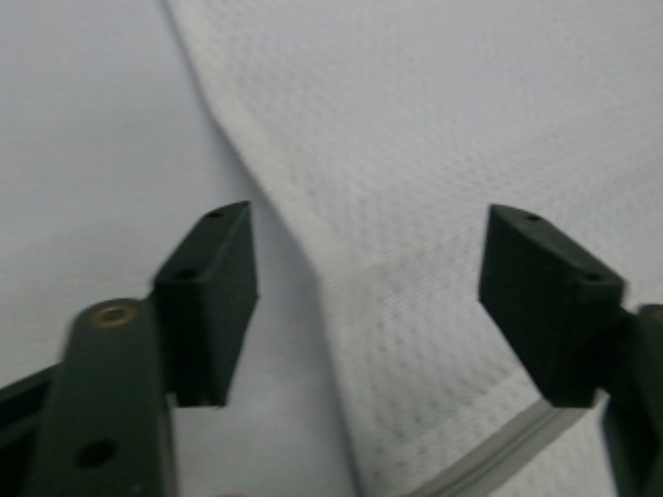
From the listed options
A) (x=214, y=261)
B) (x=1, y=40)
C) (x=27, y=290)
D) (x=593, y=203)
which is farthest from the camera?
(x=593, y=203)

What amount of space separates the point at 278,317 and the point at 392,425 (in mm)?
46

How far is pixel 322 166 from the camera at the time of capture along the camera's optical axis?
0.527 ft

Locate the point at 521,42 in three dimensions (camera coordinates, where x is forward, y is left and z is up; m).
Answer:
(0.218, -0.093, 0.102)

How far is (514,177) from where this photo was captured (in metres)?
0.184

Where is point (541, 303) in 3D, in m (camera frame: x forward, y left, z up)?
(0.085, -0.040, -0.011)

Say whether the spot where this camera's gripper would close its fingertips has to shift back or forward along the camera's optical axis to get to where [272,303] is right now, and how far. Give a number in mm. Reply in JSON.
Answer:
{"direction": "forward", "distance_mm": 25}

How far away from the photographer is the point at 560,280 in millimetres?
80

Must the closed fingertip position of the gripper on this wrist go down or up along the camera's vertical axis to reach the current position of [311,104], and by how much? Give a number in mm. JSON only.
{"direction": "up", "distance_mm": 56}

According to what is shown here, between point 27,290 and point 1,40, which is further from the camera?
point 1,40

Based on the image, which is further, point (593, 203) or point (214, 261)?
point (593, 203)

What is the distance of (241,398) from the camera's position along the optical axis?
0.406 feet

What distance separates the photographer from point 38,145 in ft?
0.447

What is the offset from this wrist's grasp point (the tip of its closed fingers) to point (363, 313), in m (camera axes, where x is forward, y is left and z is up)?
(0.032, 0.002, -0.019)

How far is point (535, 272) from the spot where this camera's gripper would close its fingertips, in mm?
37

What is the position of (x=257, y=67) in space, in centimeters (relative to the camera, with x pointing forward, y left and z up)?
(17.0, 2.8, 6.8)

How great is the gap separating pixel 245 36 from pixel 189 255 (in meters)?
0.124

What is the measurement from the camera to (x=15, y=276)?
122 mm

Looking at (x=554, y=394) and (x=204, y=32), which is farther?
(x=204, y=32)

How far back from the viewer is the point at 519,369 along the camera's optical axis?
0.494 ft

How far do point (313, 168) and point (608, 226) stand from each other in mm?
128

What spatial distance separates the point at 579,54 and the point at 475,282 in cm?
15.2

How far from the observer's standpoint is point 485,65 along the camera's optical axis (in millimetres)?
206

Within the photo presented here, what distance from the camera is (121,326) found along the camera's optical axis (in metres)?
0.071

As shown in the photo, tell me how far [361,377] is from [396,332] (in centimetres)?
1.9

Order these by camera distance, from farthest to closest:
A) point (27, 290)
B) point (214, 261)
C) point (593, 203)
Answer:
point (593, 203)
point (27, 290)
point (214, 261)

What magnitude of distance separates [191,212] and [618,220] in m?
0.174
